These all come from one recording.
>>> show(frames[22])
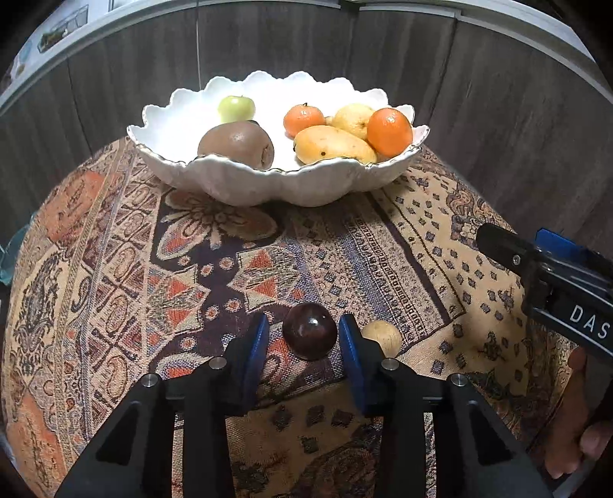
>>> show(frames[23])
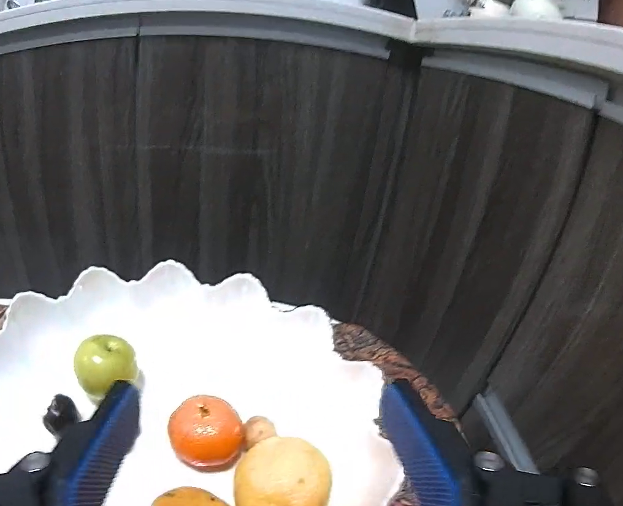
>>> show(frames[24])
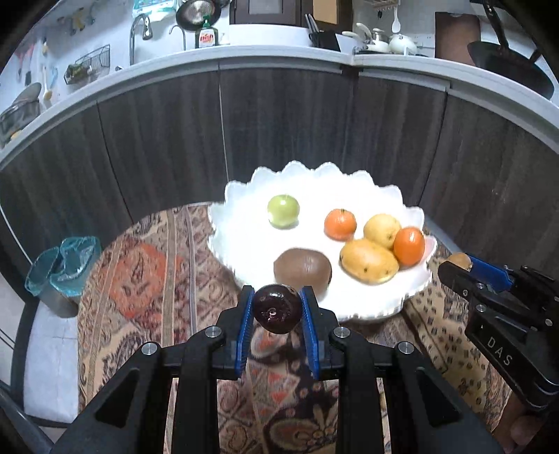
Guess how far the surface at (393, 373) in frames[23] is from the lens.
about 318 millimetres
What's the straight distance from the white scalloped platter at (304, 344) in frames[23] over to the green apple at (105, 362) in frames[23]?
about 136 millimetres
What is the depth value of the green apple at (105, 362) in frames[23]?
about 212 millimetres
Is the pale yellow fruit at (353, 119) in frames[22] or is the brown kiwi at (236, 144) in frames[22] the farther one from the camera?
the pale yellow fruit
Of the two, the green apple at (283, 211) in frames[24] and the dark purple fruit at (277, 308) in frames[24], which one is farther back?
the green apple
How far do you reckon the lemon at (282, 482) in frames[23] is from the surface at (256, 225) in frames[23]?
about 544 millimetres
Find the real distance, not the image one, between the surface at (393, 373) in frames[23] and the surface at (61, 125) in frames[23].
about 606 millimetres
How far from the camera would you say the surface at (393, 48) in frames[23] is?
about 554 millimetres
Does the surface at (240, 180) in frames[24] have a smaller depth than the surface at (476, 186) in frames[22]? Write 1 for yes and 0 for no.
0
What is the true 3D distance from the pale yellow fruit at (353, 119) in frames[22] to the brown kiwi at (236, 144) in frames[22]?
about 115 millimetres
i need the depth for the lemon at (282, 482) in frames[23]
about 157 millimetres
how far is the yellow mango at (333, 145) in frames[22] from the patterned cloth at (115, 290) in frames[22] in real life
about 200 millimetres
